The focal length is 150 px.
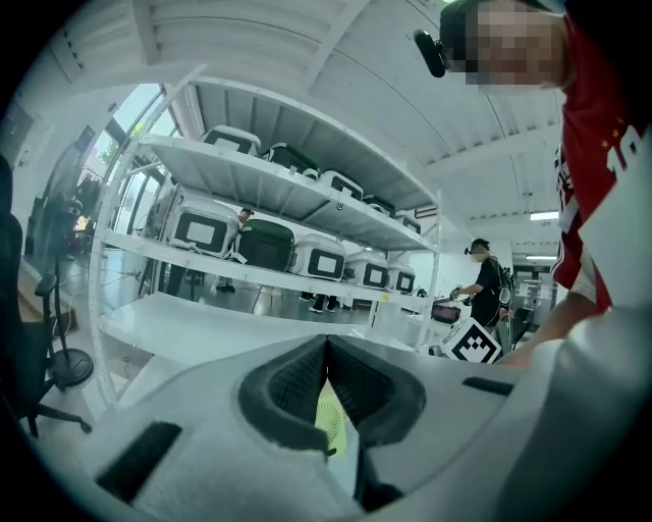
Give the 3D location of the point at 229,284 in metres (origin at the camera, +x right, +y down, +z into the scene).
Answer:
(-2.093, 0.557, 3.003)

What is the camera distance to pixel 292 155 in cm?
69.0

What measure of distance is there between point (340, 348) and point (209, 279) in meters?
4.127

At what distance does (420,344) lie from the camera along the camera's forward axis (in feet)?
3.448

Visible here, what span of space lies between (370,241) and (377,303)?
733mm

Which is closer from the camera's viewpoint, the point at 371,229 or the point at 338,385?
the point at 338,385

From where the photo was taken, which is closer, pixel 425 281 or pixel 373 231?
pixel 373 231

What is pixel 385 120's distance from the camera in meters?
1.413

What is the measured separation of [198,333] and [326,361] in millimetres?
827

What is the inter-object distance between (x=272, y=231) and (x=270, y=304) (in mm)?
2553

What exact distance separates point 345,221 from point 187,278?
3.249 metres

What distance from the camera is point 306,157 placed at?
0.737 m

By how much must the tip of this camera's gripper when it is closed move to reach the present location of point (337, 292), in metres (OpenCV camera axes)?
(0.045, 0.095, 0.574)

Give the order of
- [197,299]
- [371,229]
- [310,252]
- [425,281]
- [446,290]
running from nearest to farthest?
[310,252] → [371,229] → [197,299] → [446,290] → [425,281]

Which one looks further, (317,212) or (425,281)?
(425,281)

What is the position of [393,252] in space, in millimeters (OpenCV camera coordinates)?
(733, -77, 1578)

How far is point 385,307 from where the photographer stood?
158.5 centimetres

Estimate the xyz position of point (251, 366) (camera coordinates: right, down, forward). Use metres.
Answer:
(-0.037, 0.053, 0.062)

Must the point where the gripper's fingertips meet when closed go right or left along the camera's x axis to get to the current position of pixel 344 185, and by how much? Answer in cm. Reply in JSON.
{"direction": "right", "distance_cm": 10.7}

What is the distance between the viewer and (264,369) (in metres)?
0.061

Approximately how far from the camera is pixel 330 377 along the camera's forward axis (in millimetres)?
99

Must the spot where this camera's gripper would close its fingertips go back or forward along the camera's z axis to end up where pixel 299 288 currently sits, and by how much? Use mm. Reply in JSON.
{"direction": "forward", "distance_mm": 495}

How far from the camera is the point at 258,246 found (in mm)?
722

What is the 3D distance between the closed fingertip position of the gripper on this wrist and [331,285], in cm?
56.3

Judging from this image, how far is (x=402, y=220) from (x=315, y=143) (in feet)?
2.779

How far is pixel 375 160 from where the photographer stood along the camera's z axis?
89.2cm

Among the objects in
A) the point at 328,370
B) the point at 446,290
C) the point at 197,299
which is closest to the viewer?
the point at 328,370
